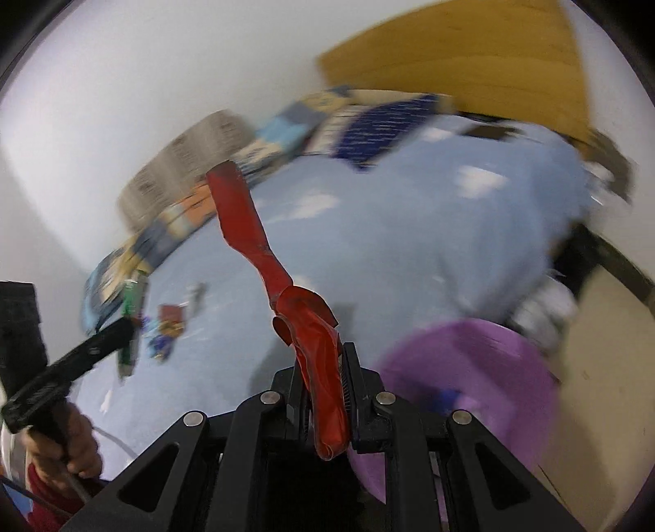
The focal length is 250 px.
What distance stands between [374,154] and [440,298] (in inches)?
19.03

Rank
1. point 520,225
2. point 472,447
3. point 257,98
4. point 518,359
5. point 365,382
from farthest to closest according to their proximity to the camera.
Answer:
point 257,98 > point 520,225 > point 518,359 > point 365,382 > point 472,447

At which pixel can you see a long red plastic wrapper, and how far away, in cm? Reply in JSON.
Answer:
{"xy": [283, 278], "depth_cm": 9.5}

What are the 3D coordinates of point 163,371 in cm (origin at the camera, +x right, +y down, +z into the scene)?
(-34.5, 19.5, 43.8)

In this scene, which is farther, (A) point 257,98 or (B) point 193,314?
(A) point 257,98

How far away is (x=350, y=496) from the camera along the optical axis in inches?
7.96

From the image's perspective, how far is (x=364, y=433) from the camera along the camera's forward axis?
2.50 inches

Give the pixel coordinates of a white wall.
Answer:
[123, 82]

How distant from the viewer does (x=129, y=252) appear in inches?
36.96

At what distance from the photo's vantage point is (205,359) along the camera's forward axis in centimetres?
40.1

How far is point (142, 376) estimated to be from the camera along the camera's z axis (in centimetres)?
46.3

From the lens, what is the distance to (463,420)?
0.063m

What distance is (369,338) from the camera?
308 mm

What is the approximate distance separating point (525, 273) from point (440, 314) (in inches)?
6.96

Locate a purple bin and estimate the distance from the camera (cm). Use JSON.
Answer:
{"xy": [471, 381], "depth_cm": 23.9}

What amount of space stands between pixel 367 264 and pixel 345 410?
312 mm

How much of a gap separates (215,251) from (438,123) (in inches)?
30.05

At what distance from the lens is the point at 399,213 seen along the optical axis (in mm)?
412

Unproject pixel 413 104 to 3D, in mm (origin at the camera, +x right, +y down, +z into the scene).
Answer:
(271, -529, 576)

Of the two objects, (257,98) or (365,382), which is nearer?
(365,382)
